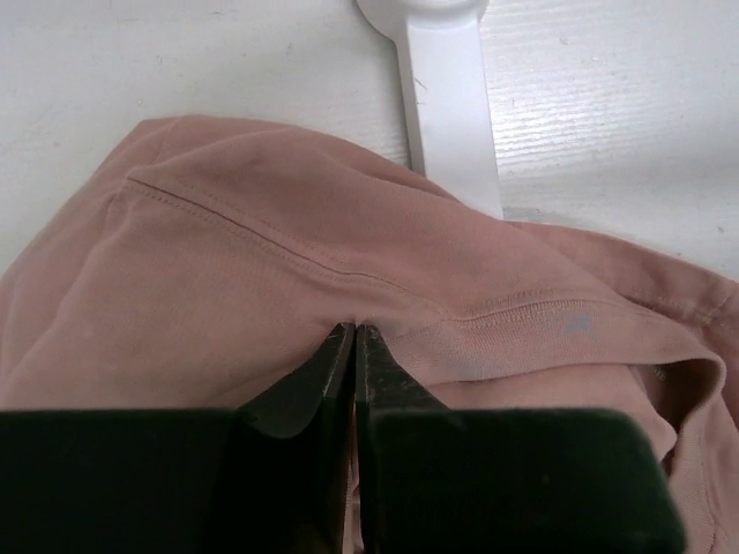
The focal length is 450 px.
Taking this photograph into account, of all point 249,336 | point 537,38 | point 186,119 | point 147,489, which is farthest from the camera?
point 537,38

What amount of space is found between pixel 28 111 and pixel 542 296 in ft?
0.724

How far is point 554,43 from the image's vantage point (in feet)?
0.632

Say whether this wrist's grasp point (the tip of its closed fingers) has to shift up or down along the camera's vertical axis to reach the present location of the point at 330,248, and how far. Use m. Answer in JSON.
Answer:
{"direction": "up", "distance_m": 0.028}

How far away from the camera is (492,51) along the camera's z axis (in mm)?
192

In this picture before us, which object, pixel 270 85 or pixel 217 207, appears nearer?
pixel 217 207

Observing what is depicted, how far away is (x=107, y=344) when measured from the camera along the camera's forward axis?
13.7cm

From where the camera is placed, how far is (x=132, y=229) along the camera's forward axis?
0.473 feet

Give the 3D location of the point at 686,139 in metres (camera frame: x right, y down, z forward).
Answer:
(0.136, -0.063, 0.194)

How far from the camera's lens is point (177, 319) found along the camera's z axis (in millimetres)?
141

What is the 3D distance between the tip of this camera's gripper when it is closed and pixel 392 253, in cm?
3.0

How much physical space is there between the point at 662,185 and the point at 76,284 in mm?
230

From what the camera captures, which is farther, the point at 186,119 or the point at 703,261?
the point at 703,261

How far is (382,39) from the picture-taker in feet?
0.627

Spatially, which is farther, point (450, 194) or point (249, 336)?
point (450, 194)

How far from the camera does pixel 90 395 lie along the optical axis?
135 mm

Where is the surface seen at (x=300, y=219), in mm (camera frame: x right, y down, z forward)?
(-25, -22, 154)

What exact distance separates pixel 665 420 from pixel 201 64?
0.778ft

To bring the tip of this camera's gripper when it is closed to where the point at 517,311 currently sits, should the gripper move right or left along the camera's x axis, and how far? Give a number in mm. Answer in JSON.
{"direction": "right", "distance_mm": 55}

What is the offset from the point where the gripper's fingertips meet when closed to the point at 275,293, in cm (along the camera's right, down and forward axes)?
(-2.6, -1.3, -0.1)

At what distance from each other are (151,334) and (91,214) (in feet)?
0.167

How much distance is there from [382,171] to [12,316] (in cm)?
14.0

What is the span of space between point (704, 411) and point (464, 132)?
14.1cm

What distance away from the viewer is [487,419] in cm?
3.4

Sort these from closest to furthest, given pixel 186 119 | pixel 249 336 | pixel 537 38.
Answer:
pixel 249 336
pixel 186 119
pixel 537 38

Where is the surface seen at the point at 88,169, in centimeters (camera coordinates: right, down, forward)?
(-12.1, -4.9, 19.0)

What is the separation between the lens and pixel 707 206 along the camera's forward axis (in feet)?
0.637
